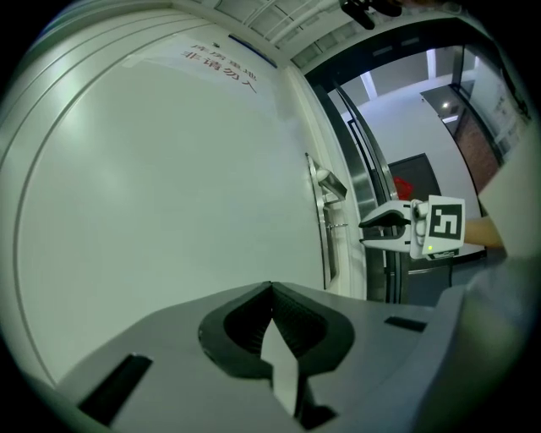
what is distance between pixel (199, 179) and pixel (299, 112)
Answer in m. Roughly is fine. Number only. 0.46
Estimate the distance from the camera to pixel (299, 112). Answer in m. Roughly is fine. Number only. 0.37
How far off is pixel (286, 179) from whoever took this picture, in m? Roughly is fine. Number only. 0.22
Find the distance between pixel (289, 223) and the camera. Answer in m. Roughly is fine. Number only. 0.20
Is pixel (162, 300) set back farther from the camera than pixel (275, 178)? no
what is distance of pixel (199, 179) to the camera
Answer in m. Roughly is fine. Number only. 0.12
How far away does pixel (297, 175) sit from the point where this was shot, in m? Roughly is fine. Number only. 0.25
Please estimate how far pixel (162, 300) lies from pixel (286, 179). Answer in m. Roughly is fine. Number only. 0.23
